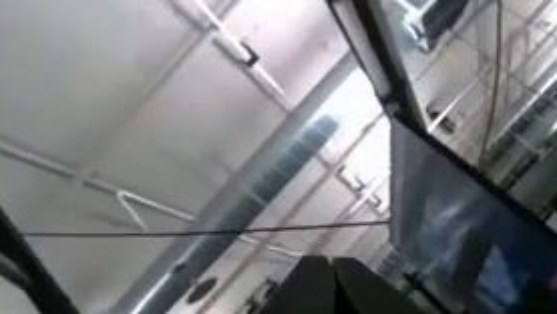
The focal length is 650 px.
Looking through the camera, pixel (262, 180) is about 4.39 m away.
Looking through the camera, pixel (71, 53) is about 2.70 m away.
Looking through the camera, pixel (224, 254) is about 4.55 m away.
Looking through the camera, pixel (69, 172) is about 3.12 m away.
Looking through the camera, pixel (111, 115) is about 3.11 m away.
